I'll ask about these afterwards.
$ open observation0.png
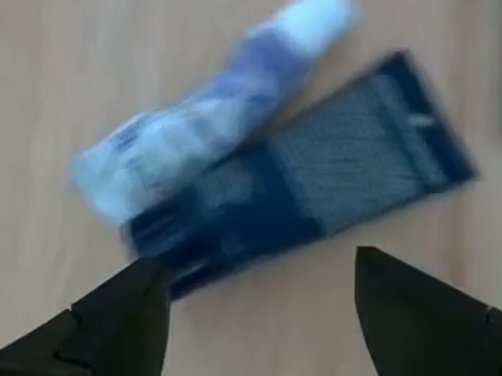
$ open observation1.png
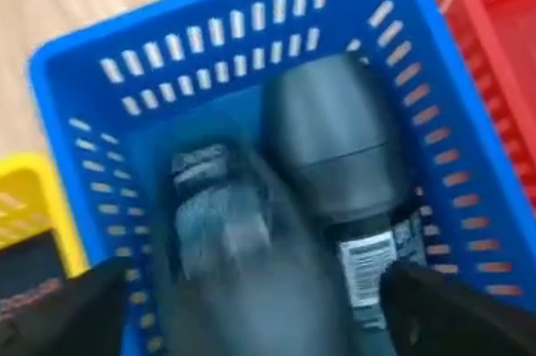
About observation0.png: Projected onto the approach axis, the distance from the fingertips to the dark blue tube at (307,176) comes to thirty-one millimetres.
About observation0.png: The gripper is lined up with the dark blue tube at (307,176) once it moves sixteen millimetres to the right and eleven millimetres up.
